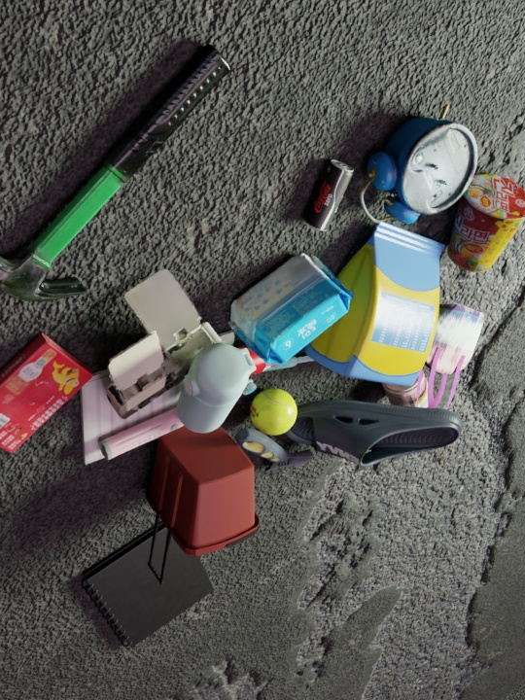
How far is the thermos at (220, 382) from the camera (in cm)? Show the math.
Edge pixels: (234, 346), (191, 431)
True size across the line of sight ≈ 11.2 cm
Size in pixels = √((234 - 191)² + (431 - 346)²) = 95 px
Focal length ≈ 890 px
Depth = focal length · true size / size in pixels = 890 · 11.2 / 95 = 104.9 cm
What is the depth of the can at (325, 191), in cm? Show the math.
Edge pixels: (342, 162), (311, 226)
True size across the line of sight ≈ 8.6 cm
Size in pixels = √((342 - 311)² + (226 - 162)²) = 71 px
Depth = focal length · true size / size in pixels = 890 · 8.6 / 71 = 107.8 cm
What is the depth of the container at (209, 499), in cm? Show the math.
Edge pixels: (195, 432), (195, 556)
True size across the line of sight ≈ 16.7 cm
Size in pixels = 556 - 432 = 124 px
Depth = focal length · true size / size in pixels = 890 · 16.7 / 124 = 119.9 cm
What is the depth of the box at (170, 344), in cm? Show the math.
Edge pixels: (108, 398), (209, 323)
True size across the line of sight ≈ 14.4 cm
Size in pixels = √((209 - 108)² + (398 - 323)²) = 126 px
Depth = focal length · true size / size in pixels = 890 · 14.4 / 126 = 101.7 cm
